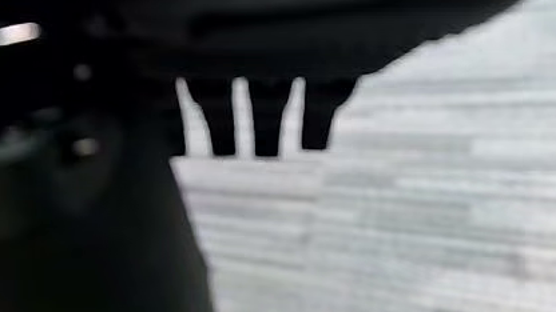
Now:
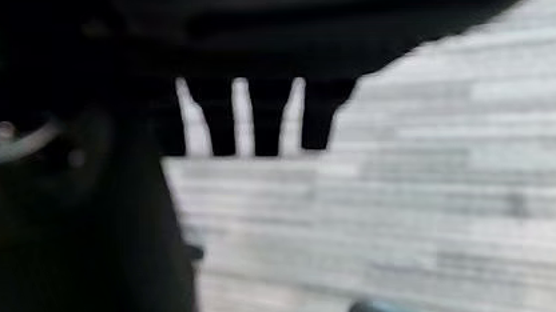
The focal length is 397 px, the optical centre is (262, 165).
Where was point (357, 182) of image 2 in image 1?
[354, 228]
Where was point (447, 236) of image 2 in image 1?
[444, 293]
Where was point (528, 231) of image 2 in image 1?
[528, 293]
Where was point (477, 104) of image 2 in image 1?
[478, 160]
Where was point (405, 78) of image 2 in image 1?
[406, 128]
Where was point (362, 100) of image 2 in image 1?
[363, 146]
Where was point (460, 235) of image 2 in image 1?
[458, 292]
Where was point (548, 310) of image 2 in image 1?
out of view
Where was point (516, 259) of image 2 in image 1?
out of view
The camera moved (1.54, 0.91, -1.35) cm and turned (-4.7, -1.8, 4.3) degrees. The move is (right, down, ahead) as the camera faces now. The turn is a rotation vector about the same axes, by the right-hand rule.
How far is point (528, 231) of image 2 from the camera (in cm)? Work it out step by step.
Same point in image 1: (528, 293)
Lens distortion: small
Without the rotation = (528, 293) rotated by (4.7, 1.8, -4.3) degrees = (548, 240)
Shift in x = 548 - 528 = 20 px
Pixels from centre = 548 - 262 = 286 px
Depth = (focal length * move right - pixels from centre * move ahead) / shift = (397 * 1.54 - 286 * (-1.35)) / 20 = (611.38 - (-386.1)) / 20 = 997.48 / 20 = 49.9 cm
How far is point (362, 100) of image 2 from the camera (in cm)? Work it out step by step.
Same point in image 1: (363, 146)
Lens distortion: small
Without the rotation = (363, 146) rotated by (4.7, 1.8, -4.3) degrees = (374, 105)
Shift in x = 374 - 362 = 12 px
Pixels from centre = 374 - 262 = 112 px
Depth = (focal length * move right - pixels from centre * move ahead) / shift = (397 * 1.54 - 112 * (-1.35)) / 12 = (611.38 - (-151.2)) / 12 = 762.58 / 12 = 63.5 cm
